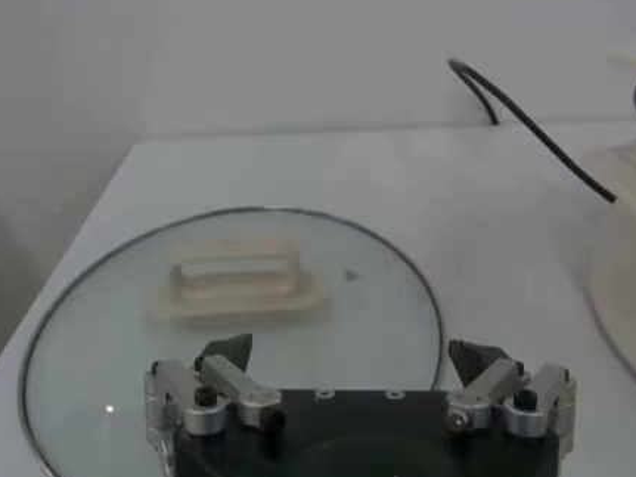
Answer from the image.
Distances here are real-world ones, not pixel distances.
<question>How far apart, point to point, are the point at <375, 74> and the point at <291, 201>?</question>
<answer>about 20.4 cm</answer>
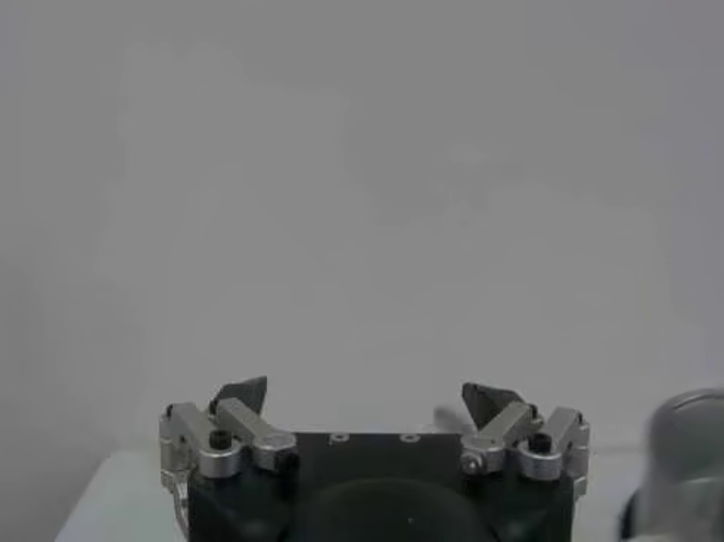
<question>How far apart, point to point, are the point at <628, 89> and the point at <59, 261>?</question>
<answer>about 59.5 cm</answer>
